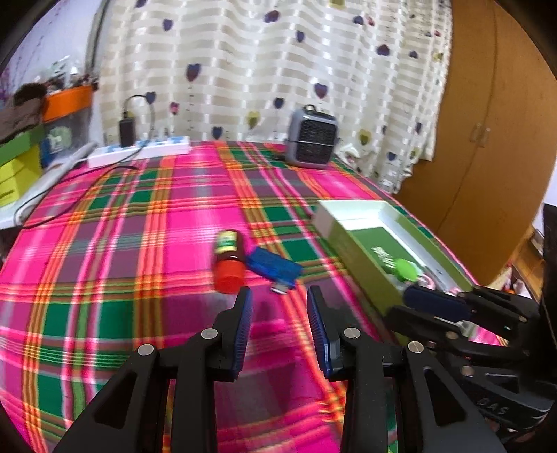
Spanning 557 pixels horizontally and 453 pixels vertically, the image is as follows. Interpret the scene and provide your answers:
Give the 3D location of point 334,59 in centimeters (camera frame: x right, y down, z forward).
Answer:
(20.3, -64.0, 55.9)

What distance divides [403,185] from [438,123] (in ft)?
1.347

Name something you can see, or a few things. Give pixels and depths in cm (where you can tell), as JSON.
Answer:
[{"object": "white power strip", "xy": [144, 153], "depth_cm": 38.0}, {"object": "wooden wardrobe", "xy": [487, 138]}, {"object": "green-and-white open box", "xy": [365, 244]}, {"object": "grey mini heater", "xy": [310, 137], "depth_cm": 42.3}, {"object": "blue USB stick", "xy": [274, 268], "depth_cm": 19.7}, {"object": "red cap", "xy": [228, 265], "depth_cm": 17.2}]

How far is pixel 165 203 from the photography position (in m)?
0.267

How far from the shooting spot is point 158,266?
186 mm

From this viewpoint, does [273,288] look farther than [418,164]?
No

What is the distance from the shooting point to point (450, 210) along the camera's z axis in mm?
765

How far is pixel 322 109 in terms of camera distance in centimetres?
71.1

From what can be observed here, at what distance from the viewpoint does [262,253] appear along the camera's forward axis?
8.22 inches

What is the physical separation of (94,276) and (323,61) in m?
0.856

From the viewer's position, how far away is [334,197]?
0.374 m

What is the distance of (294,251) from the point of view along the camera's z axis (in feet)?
0.799

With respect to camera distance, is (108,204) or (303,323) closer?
(303,323)

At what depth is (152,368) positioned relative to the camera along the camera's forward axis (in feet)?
0.180

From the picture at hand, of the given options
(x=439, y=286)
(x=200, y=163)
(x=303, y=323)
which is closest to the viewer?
(x=303, y=323)

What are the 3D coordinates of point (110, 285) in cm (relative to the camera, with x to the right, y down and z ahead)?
(-15.8, 4.6, 15.4)

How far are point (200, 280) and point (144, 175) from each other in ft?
0.873

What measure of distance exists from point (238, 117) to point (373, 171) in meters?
0.714
